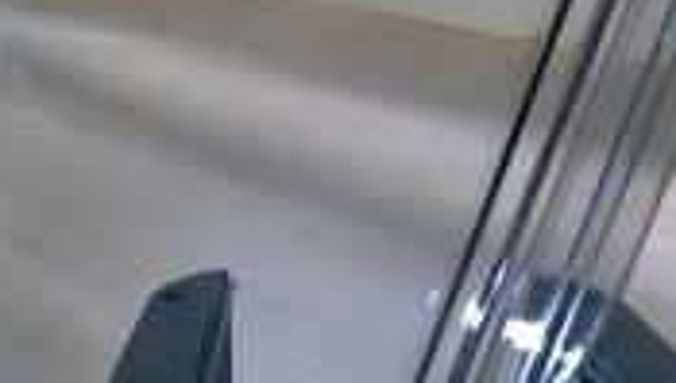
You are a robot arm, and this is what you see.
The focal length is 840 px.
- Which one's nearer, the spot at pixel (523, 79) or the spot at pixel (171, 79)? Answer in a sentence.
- The spot at pixel (523, 79) is nearer the lens.
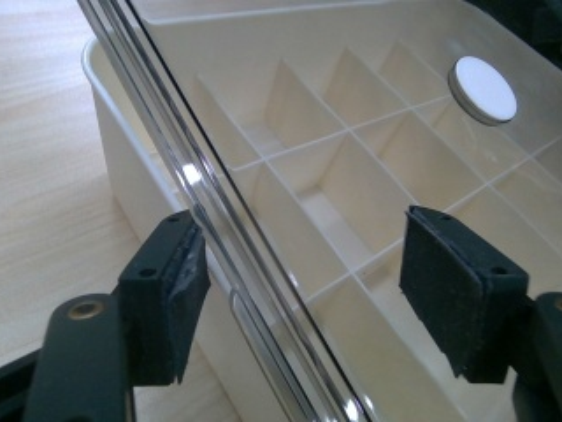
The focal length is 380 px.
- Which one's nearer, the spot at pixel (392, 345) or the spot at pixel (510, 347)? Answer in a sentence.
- The spot at pixel (510, 347) is nearer the lens.
